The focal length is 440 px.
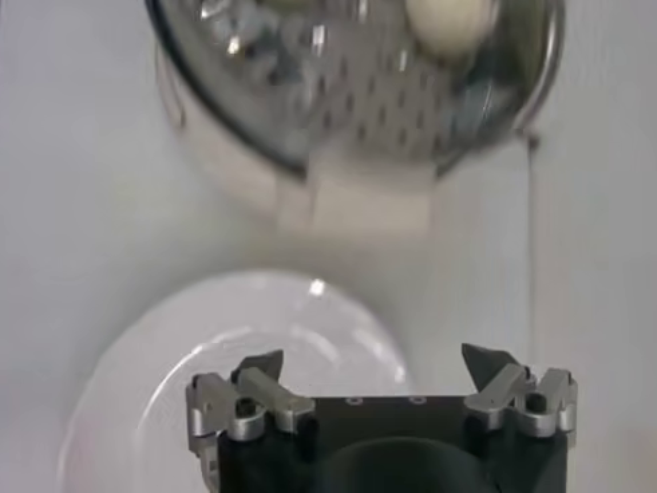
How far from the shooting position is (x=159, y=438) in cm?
38.4

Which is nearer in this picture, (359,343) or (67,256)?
(67,256)

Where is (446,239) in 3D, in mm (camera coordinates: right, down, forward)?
(140, -9, 518)

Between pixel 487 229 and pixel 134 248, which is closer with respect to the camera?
pixel 134 248

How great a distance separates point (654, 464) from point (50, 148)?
671 mm

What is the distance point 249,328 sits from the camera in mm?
421

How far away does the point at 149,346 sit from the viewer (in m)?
0.389

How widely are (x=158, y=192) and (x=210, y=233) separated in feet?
0.196

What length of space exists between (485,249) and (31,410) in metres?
0.481

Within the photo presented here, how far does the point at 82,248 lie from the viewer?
0.390 meters

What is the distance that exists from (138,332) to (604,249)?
0.516 meters

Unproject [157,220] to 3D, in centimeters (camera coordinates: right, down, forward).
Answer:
(-15.6, -2.4, 41.4)

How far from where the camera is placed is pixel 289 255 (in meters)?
0.450

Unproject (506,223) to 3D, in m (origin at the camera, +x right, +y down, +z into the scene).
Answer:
(0.228, -0.030, 0.552)

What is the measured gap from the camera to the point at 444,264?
51.2cm

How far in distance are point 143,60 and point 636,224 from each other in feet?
1.904

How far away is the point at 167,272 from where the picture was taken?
41.0 cm

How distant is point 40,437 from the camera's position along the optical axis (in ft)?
1.179

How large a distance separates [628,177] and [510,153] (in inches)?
5.78

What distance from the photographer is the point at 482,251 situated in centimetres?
53.3
